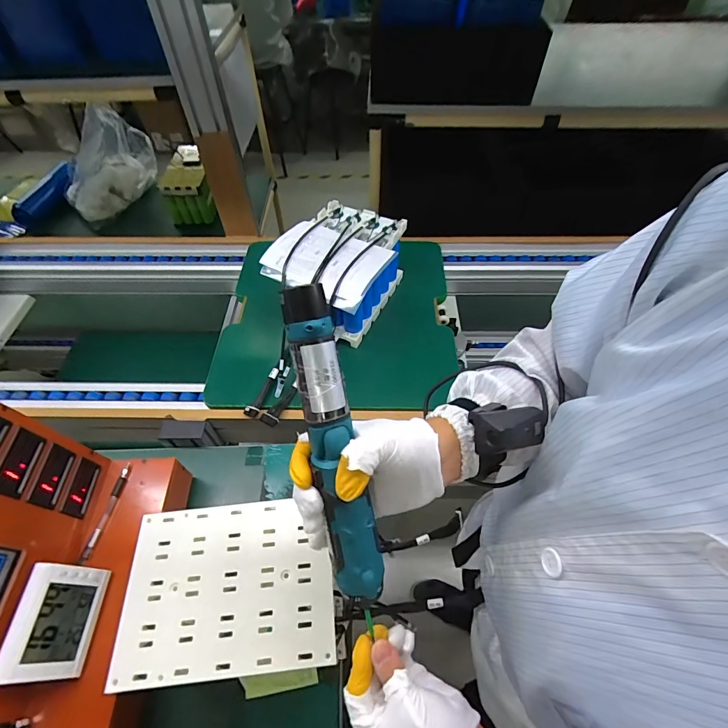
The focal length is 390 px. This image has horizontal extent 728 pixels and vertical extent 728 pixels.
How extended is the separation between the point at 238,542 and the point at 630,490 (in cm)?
41.6

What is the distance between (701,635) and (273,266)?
27.25 inches

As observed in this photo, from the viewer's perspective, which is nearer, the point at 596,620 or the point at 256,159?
the point at 596,620

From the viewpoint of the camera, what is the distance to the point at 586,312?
0.344m

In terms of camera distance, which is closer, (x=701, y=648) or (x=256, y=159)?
(x=701, y=648)

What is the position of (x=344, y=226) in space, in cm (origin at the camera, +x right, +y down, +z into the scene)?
(-3.9, -27.7, 78.3)

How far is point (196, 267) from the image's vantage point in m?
1.003

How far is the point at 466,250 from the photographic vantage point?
3.317 feet

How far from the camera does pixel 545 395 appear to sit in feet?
1.208

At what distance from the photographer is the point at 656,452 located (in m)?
0.219

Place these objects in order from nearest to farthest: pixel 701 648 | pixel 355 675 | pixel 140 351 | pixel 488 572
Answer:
pixel 701 648 < pixel 355 675 < pixel 488 572 < pixel 140 351

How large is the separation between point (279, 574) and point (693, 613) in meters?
0.383

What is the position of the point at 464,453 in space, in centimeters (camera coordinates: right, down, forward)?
(8.6, 7.7, 33.2)

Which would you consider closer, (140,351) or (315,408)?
(315,408)

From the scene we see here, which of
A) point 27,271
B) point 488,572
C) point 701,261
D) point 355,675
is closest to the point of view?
point 701,261

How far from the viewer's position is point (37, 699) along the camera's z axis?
0.442 meters

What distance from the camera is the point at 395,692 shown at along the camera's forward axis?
0.320 m

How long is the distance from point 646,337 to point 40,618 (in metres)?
0.648

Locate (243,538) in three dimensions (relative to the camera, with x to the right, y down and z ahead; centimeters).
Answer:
(-14.7, 21.2, 47.1)

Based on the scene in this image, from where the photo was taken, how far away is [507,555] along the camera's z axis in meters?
0.352

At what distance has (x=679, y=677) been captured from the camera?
20.1 cm

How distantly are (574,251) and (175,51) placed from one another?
977 millimetres

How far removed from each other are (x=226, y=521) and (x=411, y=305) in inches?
23.68
